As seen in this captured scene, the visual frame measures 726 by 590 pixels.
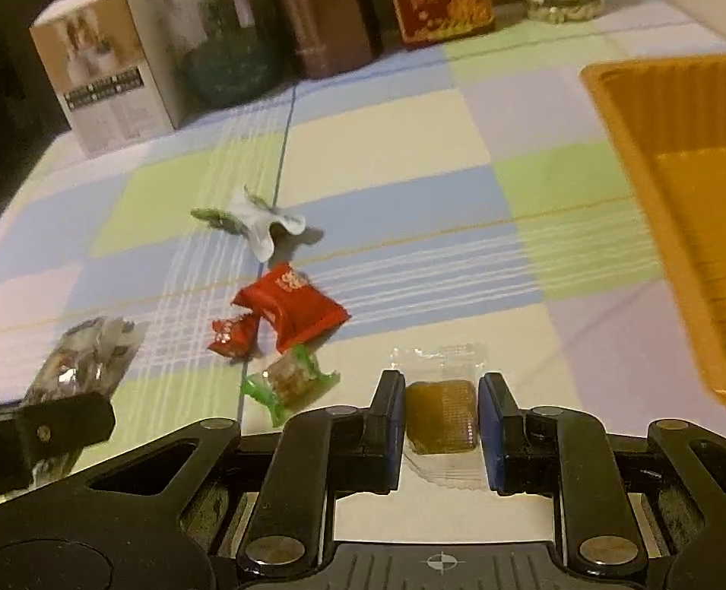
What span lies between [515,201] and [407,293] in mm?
101

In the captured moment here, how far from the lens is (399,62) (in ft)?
1.903

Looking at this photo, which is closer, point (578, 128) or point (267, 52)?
point (578, 128)

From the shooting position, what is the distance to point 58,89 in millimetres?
567

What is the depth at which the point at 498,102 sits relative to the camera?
463 mm

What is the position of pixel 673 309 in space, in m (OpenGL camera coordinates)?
(0.158, -0.009, -0.262)

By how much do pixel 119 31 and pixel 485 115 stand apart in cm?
39.7

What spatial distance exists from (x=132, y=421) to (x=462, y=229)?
0.237m

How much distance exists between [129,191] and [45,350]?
0.207 m

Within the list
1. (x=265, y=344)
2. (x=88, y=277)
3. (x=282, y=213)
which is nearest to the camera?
(x=265, y=344)

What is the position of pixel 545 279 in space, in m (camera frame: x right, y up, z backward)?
(0.101, 0.008, -0.306)

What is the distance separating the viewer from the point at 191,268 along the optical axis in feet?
1.352

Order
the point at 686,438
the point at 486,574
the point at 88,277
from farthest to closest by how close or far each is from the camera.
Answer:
the point at 88,277, the point at 686,438, the point at 486,574

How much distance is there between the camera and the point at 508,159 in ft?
1.308

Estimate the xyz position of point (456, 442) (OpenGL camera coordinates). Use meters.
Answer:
(0.020, -0.033, -0.122)

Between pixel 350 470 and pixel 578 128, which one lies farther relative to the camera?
pixel 578 128

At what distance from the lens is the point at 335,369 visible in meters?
0.304

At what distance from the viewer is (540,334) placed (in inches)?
10.99

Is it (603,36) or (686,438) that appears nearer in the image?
(686,438)

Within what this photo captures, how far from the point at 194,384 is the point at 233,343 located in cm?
3.6

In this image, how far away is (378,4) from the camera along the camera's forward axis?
0.615 metres

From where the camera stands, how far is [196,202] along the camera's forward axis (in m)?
0.482

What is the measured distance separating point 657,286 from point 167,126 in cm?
53.8
